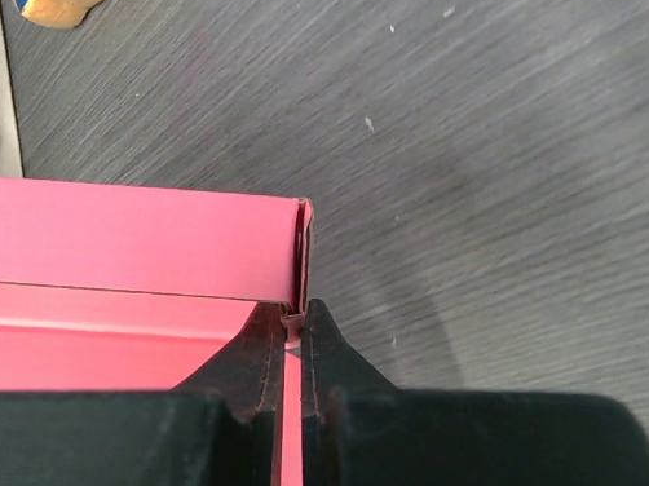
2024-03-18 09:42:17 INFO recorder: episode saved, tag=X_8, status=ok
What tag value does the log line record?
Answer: X_8
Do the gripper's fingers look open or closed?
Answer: Nearly closed
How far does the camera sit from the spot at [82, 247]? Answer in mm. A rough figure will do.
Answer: approximately 101 millimeters
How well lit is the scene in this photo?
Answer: The scene is lit well enough to see clearly, with a soft shadow on the grey surface.
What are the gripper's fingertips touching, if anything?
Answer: They appear to be pinching the corner edge of a pink cardboard object.
